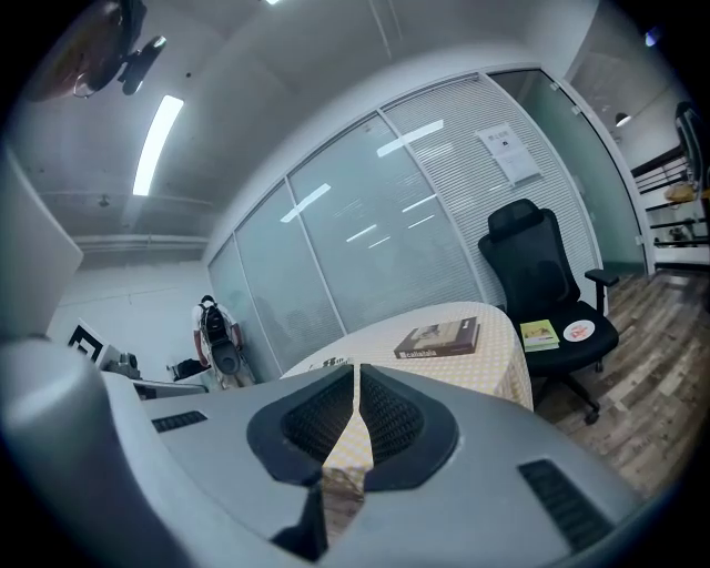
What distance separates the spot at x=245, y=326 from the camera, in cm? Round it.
About 202 centimetres.
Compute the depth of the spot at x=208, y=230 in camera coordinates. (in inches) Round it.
About 89 inches.
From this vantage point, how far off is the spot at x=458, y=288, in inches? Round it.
About 41 inches.
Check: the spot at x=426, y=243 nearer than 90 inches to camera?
Yes.
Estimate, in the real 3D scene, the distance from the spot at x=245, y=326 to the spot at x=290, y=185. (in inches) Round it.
About 74 inches.
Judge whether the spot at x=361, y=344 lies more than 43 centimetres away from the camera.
Yes.
